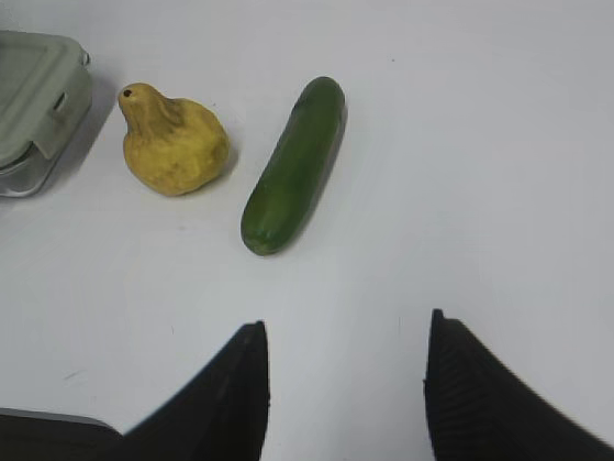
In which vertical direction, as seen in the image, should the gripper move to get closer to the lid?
Up.
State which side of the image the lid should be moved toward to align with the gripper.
Right.
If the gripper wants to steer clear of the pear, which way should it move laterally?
Right.
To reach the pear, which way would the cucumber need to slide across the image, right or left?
Left.
